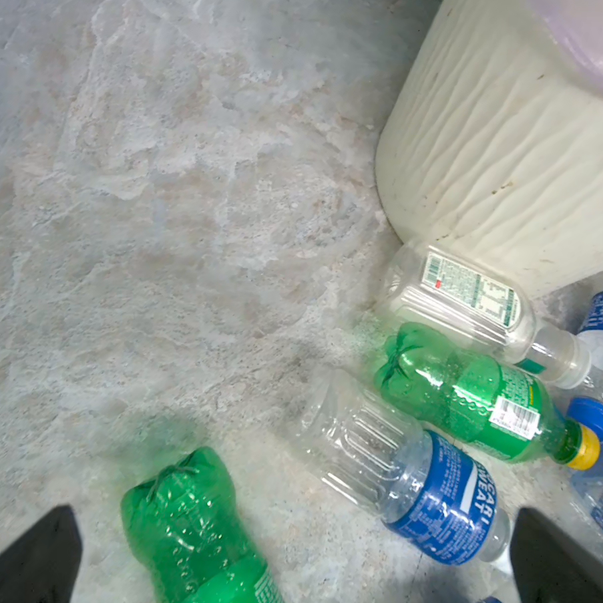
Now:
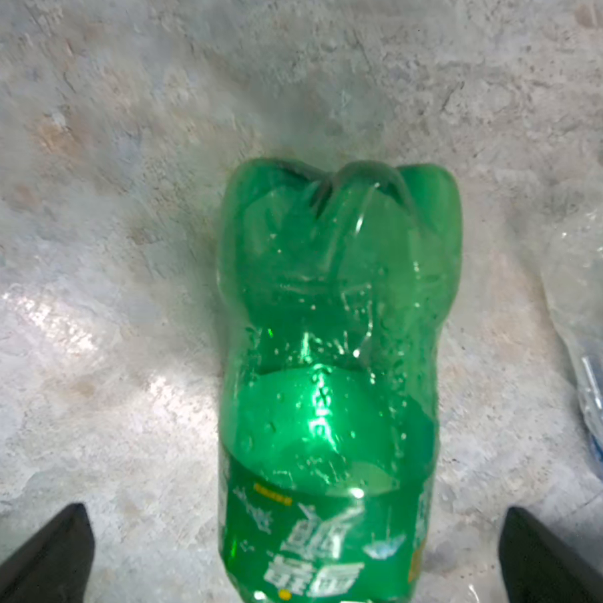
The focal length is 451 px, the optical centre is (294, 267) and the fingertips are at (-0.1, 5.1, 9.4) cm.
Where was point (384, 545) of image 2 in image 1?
out of view
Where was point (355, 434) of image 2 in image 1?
[209, 583]
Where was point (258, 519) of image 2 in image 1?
out of view
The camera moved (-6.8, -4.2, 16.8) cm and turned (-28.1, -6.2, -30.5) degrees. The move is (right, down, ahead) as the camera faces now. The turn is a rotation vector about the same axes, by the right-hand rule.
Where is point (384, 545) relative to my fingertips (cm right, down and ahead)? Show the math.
In image 1: out of view, so can't triangulate
Depth ≈ 10.6 cm
Right of the camera ≈ 2.1 cm
Down from the camera ≈ 6.1 cm
From the fingertips = (right, down, depth) − fingertips = (2.1, 6.1, 10.6) − (-0.1, 5.1, 9.4) = (2.2, 1.0, 1.2) cm
Between the fingers? maybe
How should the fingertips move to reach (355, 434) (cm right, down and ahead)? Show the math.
In image 1: (209, 583)
Lens distortion: small, but non-square pixels can throw off triangulation
Depth ≈ 10.0 cm
Right of the camera ≈ 1.3 cm
Down from the camera ≈ 3.4 cm
From the fingertips = (right, down, depth) − fingertips = (1.3, 3.4, 10.0) − (-0.1, 5.1, 9.4) = (1.4, -1.7, 0.6) cm
Between the fingers? maybe
